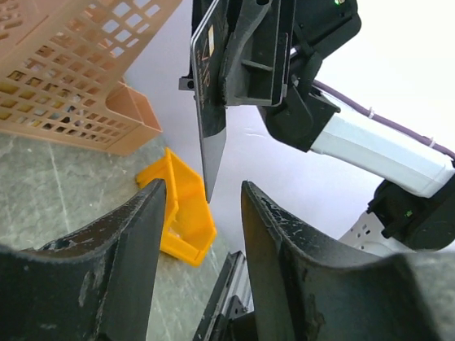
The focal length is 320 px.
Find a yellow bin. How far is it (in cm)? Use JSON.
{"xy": [189, 230], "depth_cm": 58.9}
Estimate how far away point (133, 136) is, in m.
0.543
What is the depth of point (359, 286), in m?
0.043
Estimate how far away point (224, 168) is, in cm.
83.6
